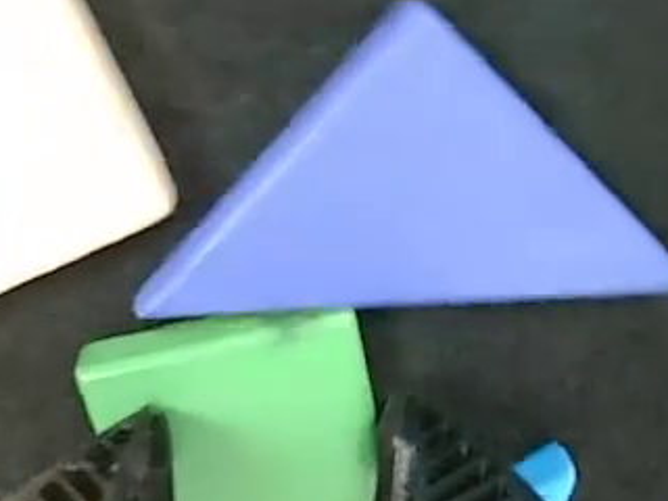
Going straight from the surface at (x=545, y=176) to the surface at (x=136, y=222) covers 0.05 m.
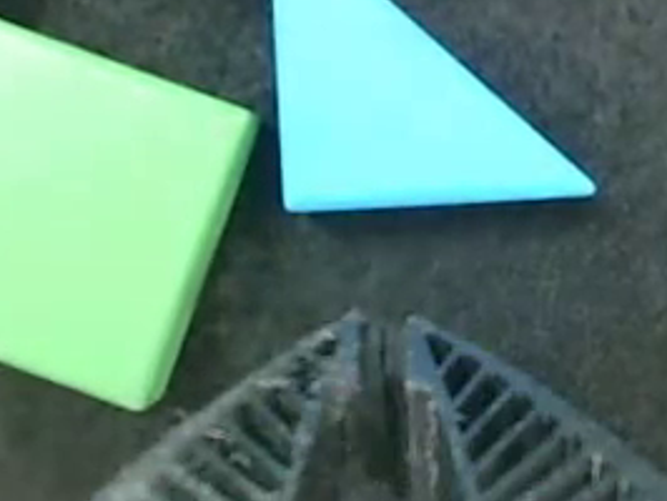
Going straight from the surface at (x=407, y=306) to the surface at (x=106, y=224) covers 0.04 m.
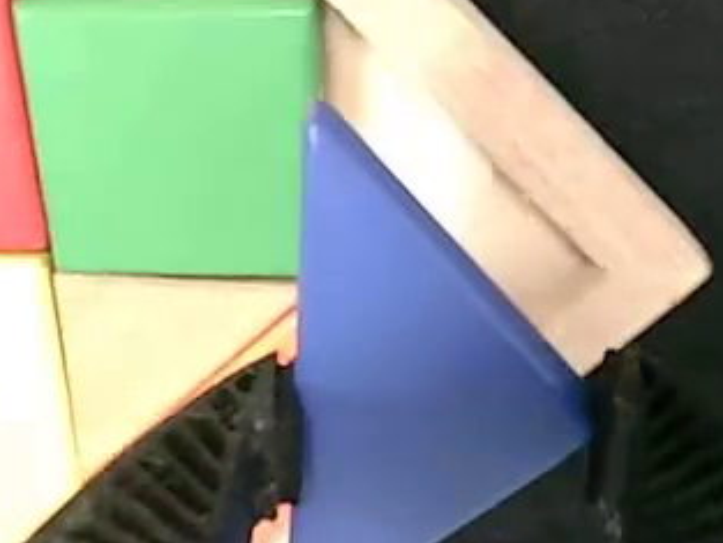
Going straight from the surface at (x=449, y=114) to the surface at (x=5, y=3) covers 0.06 m.
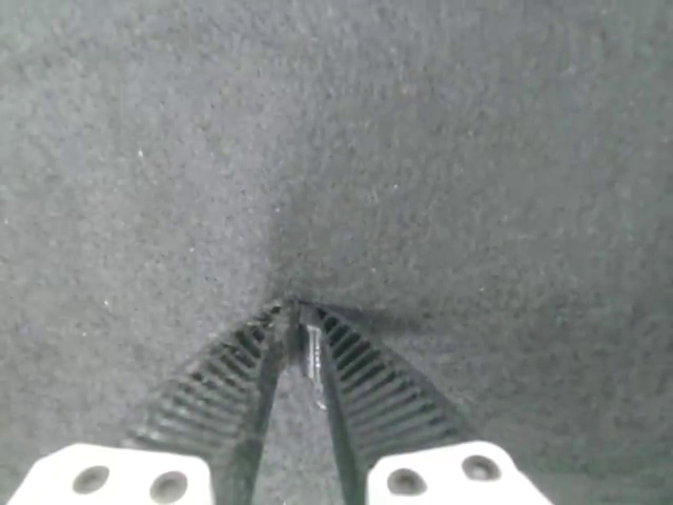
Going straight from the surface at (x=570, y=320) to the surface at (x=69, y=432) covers 0.13 m.
